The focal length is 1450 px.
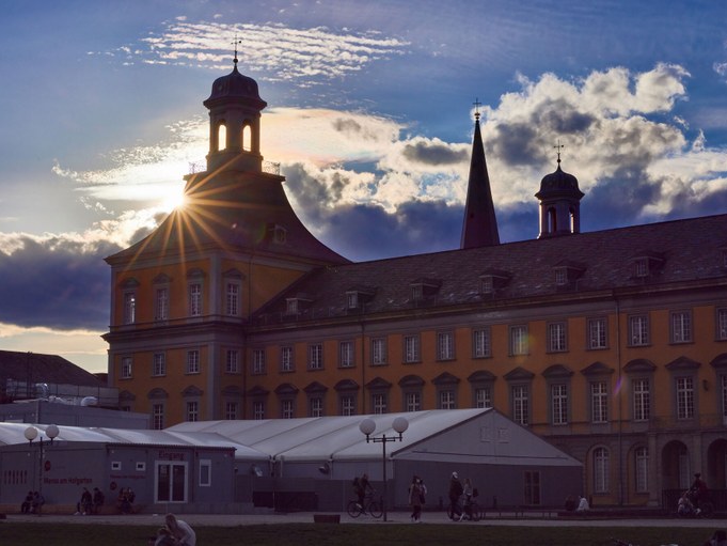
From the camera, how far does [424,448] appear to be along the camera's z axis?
207 ft

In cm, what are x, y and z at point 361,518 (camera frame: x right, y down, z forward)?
(-8, 863, 5094)

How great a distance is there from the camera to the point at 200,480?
61316mm

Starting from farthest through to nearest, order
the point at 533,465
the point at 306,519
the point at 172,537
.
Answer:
the point at 533,465
the point at 306,519
the point at 172,537

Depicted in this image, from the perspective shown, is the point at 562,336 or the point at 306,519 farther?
the point at 562,336

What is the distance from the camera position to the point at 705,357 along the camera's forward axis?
235ft

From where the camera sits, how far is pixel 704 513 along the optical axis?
51.3 meters

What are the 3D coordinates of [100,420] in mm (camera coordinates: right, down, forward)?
(-14238, 7987, 78505)

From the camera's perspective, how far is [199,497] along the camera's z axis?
200 feet

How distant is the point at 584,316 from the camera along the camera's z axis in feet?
249

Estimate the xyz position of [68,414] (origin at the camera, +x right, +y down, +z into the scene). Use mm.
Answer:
(-15542, 7433, 76375)

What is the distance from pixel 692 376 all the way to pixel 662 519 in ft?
81.6

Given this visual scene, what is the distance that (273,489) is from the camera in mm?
66421

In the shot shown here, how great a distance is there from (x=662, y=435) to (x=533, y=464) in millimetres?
6907

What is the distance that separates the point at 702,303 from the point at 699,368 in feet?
10.4

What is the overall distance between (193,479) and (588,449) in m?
23.4

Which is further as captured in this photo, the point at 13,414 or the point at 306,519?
the point at 13,414

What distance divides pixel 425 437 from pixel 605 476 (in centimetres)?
1485

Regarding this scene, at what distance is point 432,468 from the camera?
63.6 meters

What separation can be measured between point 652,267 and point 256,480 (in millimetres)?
23442

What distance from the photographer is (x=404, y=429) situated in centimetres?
4969

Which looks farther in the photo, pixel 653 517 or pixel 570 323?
pixel 570 323

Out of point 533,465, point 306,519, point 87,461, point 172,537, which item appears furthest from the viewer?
point 533,465
